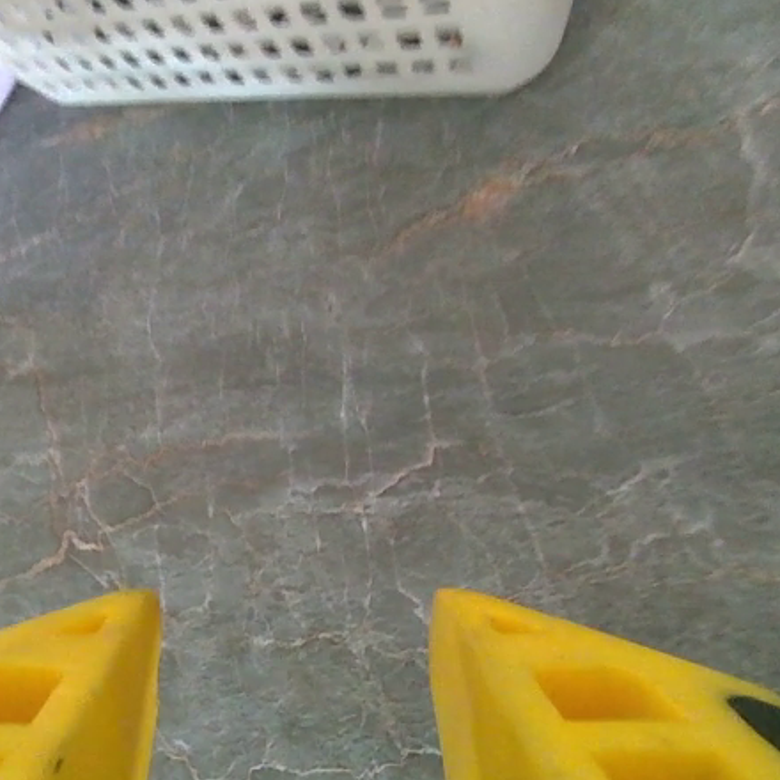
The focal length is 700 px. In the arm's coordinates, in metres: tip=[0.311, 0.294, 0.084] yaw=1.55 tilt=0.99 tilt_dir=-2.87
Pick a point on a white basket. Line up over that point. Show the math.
White basket: at (93, 22)
Where the gripper would land: (423, 658)
Error right in the image ≈ -0.066 m
Error up in the image ≈ 0.167 m
Image right, in the arm's axes = (cos(yaw), sin(yaw)) = (cos(1.55), sin(1.55)) = (0.021, 1.000)
Image up, in the arm's axes = (-sin(yaw), cos(yaw)) = (-1.000, 0.021)
Move = error right · image right + error up · image up = -0.066 · (0.021, 1.000) + 0.167 · (-1.000, 0.021) = (-0.168, -0.062) m
New position = tip + move = (0.311, 0.294) + (-0.168, -0.062) = (0.143, 0.232) m
Length of the move = √((-0.168)² + (-0.062)²) = 0.179 m
Lined up before moving (within 0.02 m)? 0.179 ≥ 0.02, so no
